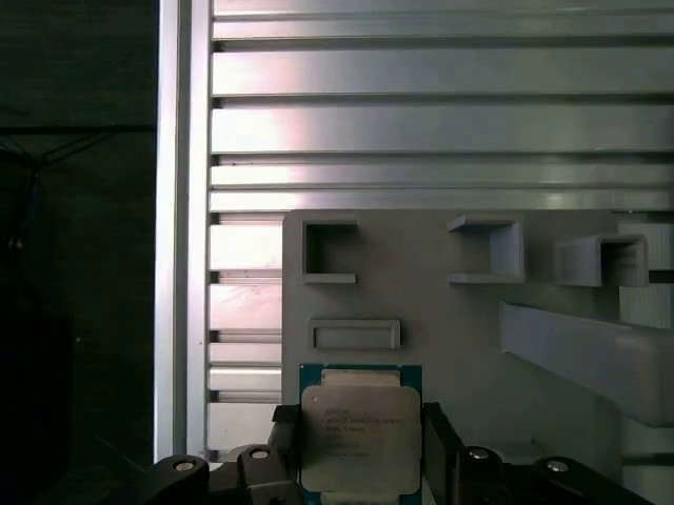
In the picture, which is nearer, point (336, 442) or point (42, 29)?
point (336, 442)

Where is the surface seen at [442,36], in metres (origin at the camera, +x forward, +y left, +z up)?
(0.282, -0.073, 0.150)

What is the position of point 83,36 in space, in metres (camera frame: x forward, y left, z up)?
(1.179, 0.717, 0.630)

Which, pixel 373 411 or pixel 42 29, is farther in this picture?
pixel 42 29

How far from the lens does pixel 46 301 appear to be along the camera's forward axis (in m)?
1.14

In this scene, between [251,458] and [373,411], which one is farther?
[373,411]

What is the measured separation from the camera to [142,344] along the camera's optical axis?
3.696 feet

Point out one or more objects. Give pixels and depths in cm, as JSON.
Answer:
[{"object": "cpu", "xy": [361, 437], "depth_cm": 14.8}, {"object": "grey plastic tray", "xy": [463, 337], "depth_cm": 26.8}]

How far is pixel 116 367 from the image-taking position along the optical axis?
112.6cm

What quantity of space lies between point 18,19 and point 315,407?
1561 mm

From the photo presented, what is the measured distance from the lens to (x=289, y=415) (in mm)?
145

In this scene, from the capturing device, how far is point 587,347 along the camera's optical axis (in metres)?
0.17

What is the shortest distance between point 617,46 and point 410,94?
0.470 ft

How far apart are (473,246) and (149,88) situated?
1179mm

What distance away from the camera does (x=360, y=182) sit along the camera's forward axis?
0.28m

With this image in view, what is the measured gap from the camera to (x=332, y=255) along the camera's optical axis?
0.896 ft

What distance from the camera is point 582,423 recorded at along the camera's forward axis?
26.5cm

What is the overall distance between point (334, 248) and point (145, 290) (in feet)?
3.31
